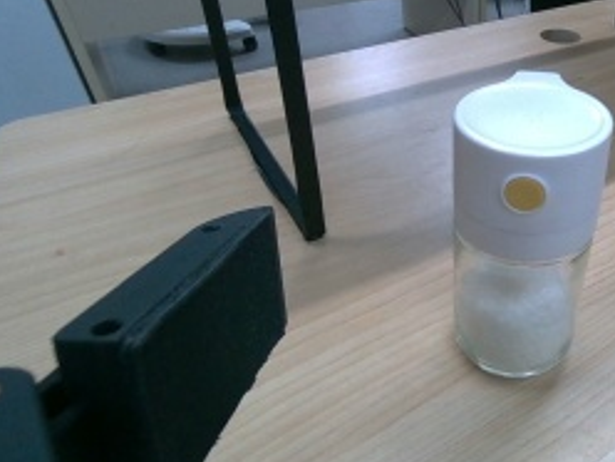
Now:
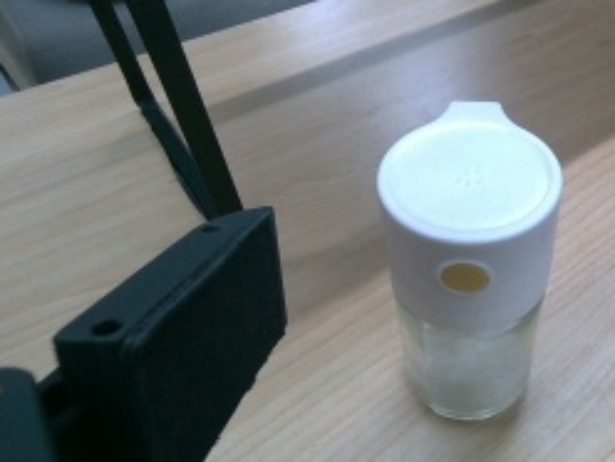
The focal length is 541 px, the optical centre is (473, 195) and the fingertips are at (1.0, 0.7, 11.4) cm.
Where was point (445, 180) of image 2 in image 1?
[513, 114]
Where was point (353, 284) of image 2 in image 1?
[407, 263]
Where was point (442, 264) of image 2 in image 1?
[506, 178]
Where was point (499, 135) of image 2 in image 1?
[559, 92]
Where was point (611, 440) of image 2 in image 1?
out of view
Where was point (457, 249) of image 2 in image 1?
[520, 163]
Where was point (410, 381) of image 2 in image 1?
[457, 344]
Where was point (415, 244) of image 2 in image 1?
[483, 159]
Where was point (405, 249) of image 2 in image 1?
[473, 166]
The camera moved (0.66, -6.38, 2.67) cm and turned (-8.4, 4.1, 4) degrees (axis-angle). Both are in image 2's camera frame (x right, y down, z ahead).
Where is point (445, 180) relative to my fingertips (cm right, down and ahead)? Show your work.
Match in image 1: (513, 114)
Lens distortion: small
Corrected for the turn = (513, 114) rotated by (8.4, -4.1, -4) degrees = (466, 29)
Shift in y = 29 - 180 = -151 px
Pixels from centre = 29 - 195 = -166 px
Depth = (focal length · move down - pixels from centre · move ahead) / shift = (541 · (-6.38) - (-166) · 2.67) / (-151) = (-3451.58 - (-443.22)) / (-151) = -3008.36 / (-151) = 19.9 cm
Right of the camera = (x - centre x) · depth / focal length = (445 - 473) · 19.9 / 541 = -1.0 cm
Down from the camera = (y - centre y) · depth / focal length = (180 - 195) · 19.9 / 541 = -0.6 cm
From the fingertips = (right, down, depth) - fingertips = (-1.0, -0.6, 19.9) - (1.0, 0.7, 11.4) = (-2.0, -1.3, 8.5) cm
Would the fingertips close on that exact spot? no
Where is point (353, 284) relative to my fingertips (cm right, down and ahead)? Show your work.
Match in image 1: (407, 263)
Lens distortion: small
Corrected for the turn = (407, 263) rotated by (8.4, -4.1, -4) degrees = (370, 189)
Shift in y = 189 - 284 = -95 px
Pixels from centre = 189 - 195 = -6 px
Depth = (focal length · move down - pixels from centre · move ahead) / shift = (541 · (-6.38) - (-6) · 2.67) / (-95) = (-3451.58 - (-16.02)) / (-95) = -3435.56 / (-95) = 36.2 cm
Right of the camera = (x - centre x) · depth / focal length = (353 - 473) · 36.2 / 541 = -8.0 cm
Down from the camera = (y - centre y) · depth / focal length = (284 - 195) · 36.2 / 541 = 6.0 cm
From the fingertips = (right, down, depth) - fingertips = (-8.0, 6.0, 36.2) - (1.0, 0.7, 11.4) = (-9.0, 5.3, 24.8) cm
Would the fingertips close on that exact spot? no
